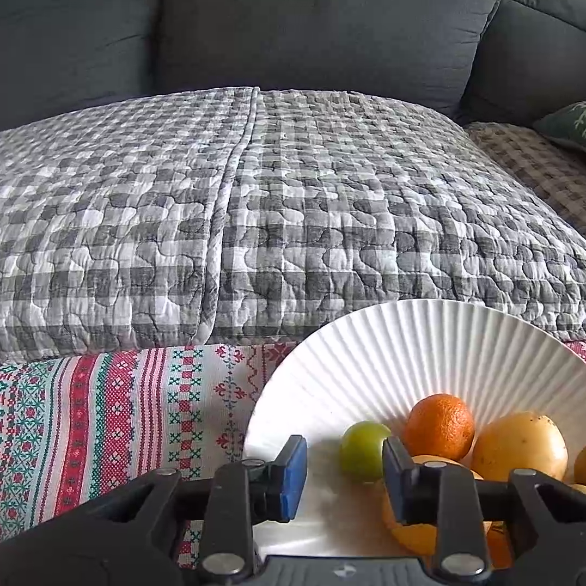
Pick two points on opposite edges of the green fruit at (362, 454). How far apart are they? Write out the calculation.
True size ≈ 2.8 cm
Edge pixels: (357, 481), (369, 420)
Size in pixels = sqrt((369 - 357)^2 + (481 - 420)^2) = 62 px
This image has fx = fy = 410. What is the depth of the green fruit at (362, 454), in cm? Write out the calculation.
Distance = focal length * true size / size in pixels = 410 * 2.8 / 62 = 18.5 cm
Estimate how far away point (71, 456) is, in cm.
18.0
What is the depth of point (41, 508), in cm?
15.4
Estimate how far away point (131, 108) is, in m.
0.45
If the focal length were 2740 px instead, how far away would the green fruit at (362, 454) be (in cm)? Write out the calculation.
Distance = focal length * true size / size in pixels = 2740 * 2.8 / 62 = 123.7 cm
